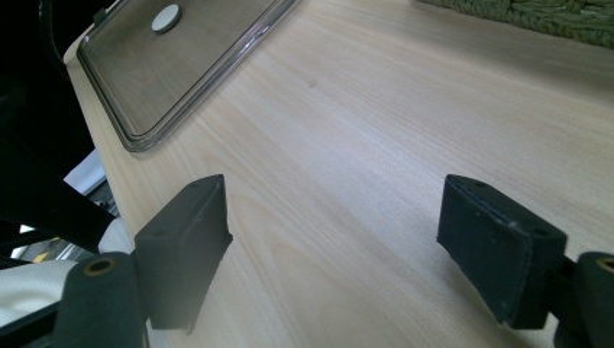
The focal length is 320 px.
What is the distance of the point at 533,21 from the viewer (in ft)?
0.461

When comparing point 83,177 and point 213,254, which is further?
point 83,177

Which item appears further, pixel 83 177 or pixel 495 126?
pixel 83 177

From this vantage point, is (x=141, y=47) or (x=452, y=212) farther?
(x=141, y=47)

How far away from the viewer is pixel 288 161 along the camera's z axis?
0.174 metres

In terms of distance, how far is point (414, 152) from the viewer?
0.472ft

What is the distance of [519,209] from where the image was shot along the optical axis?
0.073 meters

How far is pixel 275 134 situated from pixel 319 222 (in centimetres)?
6.5

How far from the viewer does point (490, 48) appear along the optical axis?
151 mm

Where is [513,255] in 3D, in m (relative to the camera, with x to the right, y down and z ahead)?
(0.044, 0.018, 0.067)

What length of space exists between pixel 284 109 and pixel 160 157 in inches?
3.98

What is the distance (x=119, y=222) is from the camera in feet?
1.066

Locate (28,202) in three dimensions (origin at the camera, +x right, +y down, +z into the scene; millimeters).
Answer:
(-343, 36, 385)

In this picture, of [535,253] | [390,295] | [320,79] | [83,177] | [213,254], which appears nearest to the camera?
[535,253]

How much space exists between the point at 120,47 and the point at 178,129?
0.633 ft

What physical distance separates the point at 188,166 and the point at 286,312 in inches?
4.66

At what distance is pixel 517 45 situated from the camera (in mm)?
145

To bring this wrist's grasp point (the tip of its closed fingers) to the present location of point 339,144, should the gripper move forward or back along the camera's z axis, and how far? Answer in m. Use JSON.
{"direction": "forward", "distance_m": 0.051}

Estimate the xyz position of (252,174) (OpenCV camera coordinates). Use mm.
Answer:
(-31, 1, 181)

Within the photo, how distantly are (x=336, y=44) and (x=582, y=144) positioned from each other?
138 millimetres

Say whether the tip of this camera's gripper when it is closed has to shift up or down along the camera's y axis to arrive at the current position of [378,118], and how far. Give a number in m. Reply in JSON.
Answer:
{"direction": "up", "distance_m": 0.034}

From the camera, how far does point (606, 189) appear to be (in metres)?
0.107

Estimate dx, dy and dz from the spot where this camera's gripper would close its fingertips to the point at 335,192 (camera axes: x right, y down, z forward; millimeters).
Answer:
(5, 3, 40)

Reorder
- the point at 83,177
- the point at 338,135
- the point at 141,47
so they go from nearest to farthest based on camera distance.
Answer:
the point at 338,135
the point at 141,47
the point at 83,177

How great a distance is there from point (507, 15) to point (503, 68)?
2.8cm

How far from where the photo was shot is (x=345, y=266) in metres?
0.135

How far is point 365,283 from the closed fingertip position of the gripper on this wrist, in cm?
4.4
